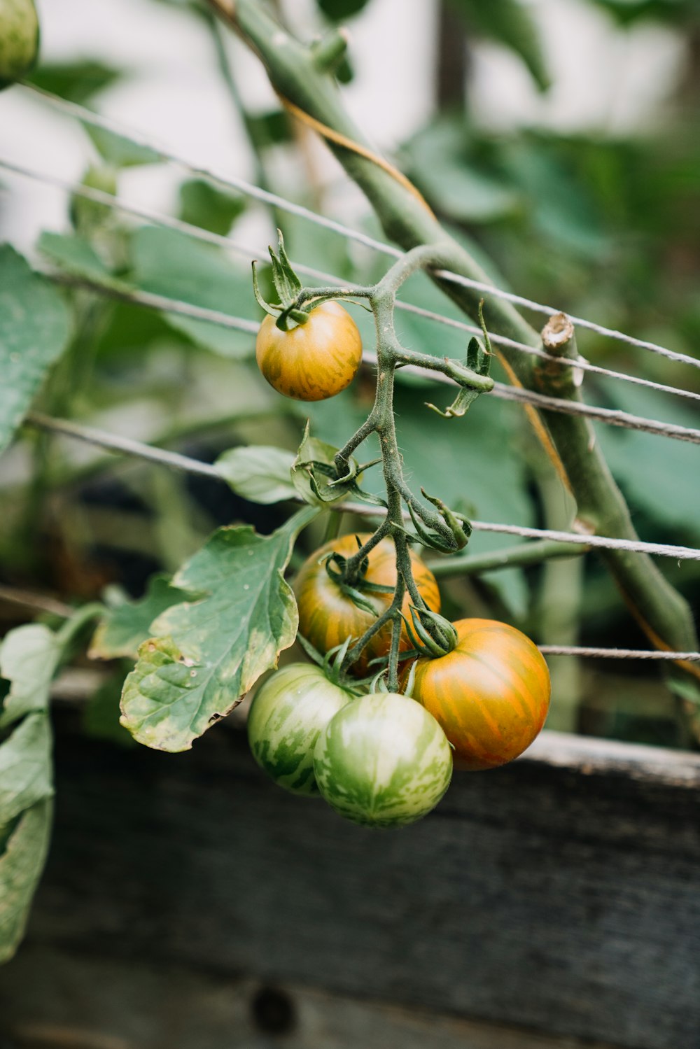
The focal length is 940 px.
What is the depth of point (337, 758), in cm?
26.7
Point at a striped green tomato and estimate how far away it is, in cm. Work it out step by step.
Position in the image: (383, 761)
Opposite edges: (314, 764), (451, 758)
Size in pixels = sqrt((451 - 314)^2 + (764 - 758)^2) = 137 px
Real size: about 3.9 cm
Distance = focal length * real size / size in pixels = 940 * 3.9 / 137 = 26.8 cm
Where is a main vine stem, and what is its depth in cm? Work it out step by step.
Position in the image: (391, 449)
Opposite edges: (391, 688), (397, 260)
Size in pixels = sqrt((397 - 391)^2 + (688 - 260)^2) = 428 px
Real size: about 12.2 cm
Distance = focal length * real size / size in pixels = 940 * 12.2 / 428 = 26.8 cm
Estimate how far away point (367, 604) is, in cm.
30.0
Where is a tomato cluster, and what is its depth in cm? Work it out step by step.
Position in the image: (391, 726)
Opposite edges: (251, 714), (549, 691)
Size in pixels = sqrt((549 - 251)^2 + (714 - 691)^2) = 299 px
Real size: about 9.1 cm
Distance = focal length * real size / size in pixels = 940 * 9.1 / 299 = 28.6 cm
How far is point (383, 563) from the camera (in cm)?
32.0
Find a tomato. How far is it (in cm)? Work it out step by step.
Position in the image: (486, 693)
Opposite edges: (479, 619), (491, 768)
Size in pixels = sqrt((491 - 479)^2 + (768 - 619)^2) = 149 px
Real size: about 4.6 cm
Distance = focal length * real size / size in pixels = 940 * 4.6 / 149 = 29.0 cm
